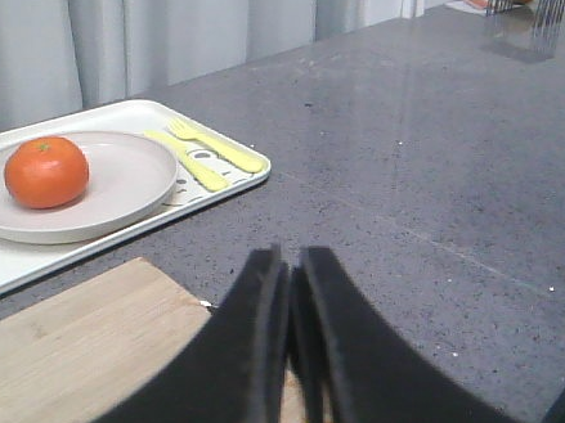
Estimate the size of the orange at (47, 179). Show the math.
Real size ≈ 6.4 cm
Edges: (39, 137), (52, 206)
Apparent size = √((52 - 39)² + (206 - 137)²) = 70 px
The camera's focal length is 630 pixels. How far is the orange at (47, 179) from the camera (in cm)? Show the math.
Distance = focal length · real size / apparent size = 630 · 6.4 / 70 = 57.6 cm
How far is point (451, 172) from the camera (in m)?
0.68
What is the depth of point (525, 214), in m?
0.61
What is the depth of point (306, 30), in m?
1.12
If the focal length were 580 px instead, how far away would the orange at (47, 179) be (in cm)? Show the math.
Distance = focal length · real size / apparent size = 580 · 6.4 / 70 = 53.0 cm
